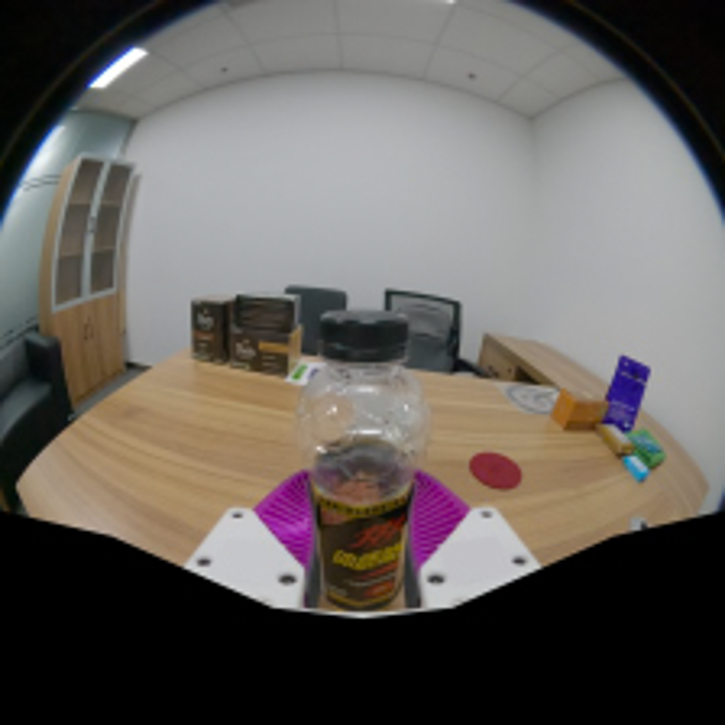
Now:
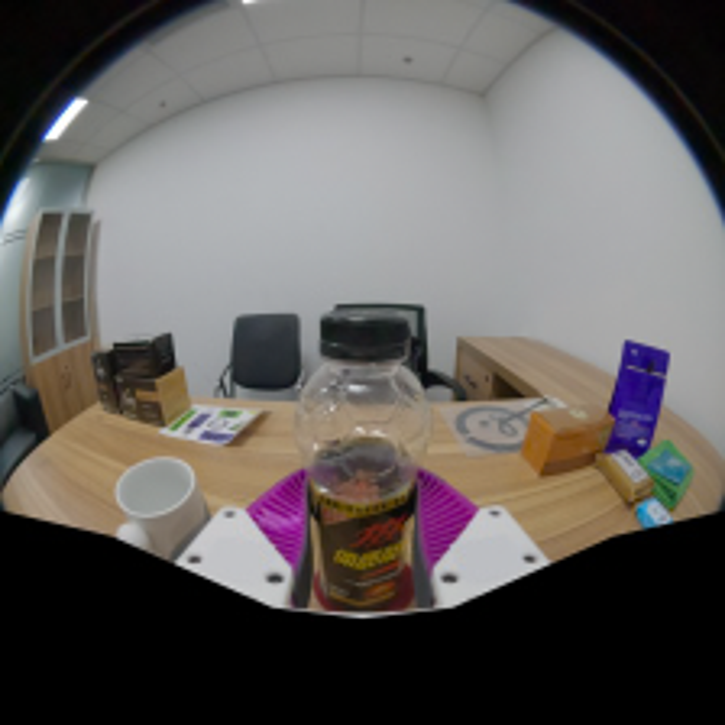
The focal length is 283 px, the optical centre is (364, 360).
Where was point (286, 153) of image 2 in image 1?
[348, 141]
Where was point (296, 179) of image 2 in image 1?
[355, 168]
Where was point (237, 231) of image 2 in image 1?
[293, 206]
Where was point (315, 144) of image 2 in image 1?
[376, 137]
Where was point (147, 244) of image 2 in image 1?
[194, 204]
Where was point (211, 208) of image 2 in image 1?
[268, 180]
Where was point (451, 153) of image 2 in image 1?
[496, 169]
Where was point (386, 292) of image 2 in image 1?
[424, 284]
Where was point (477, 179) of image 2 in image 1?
[515, 196]
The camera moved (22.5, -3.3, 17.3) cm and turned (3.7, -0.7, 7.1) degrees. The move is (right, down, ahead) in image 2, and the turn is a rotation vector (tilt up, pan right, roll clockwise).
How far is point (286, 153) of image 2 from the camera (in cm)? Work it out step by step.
Match in image 1: (348, 141)
Lens distortion: too large to triangulate
Estimated depth ≈ 134.2 cm
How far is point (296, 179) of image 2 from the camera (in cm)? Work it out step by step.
Match in image 1: (355, 168)
Lens distortion: too large to triangulate
Estimated depth ≈ 139.9 cm
